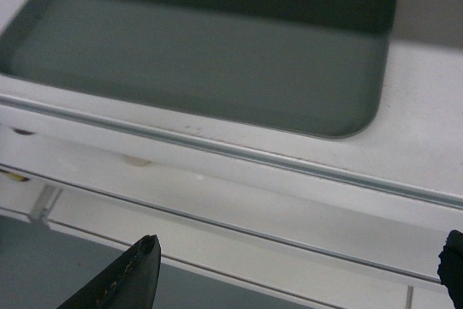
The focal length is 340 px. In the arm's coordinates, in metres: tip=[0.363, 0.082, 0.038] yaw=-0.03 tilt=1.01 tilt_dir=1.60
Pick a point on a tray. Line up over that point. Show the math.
Tray: at (208, 50)
Where the gripper would land: (298, 296)
Error right in the image ≈ -0.075 m
Error up in the image ≈ 0.210 m
Image right, in the arm's axes = (cos(yaw), sin(yaw)) = (cos(-0.03), sin(-0.03)) = (1.000, -0.030)
Image up, in the arm's axes = (-sin(yaw), cos(yaw)) = (0.030, 1.000)
Move = error right × image right + error up × image up = -0.075 × (1.000, -0.030) + 0.210 × (0.030, 1.000) = (-0.069, 0.212) m
Goal = tip + move = (0.363, 0.082) + (-0.069, 0.212) = (0.294, 0.294) m
Length of the move = √((-0.069)² + 0.212²) = 0.223 m
Lined up before moving (within 0.02 m)? 0.223 ≥ 0.02, so no
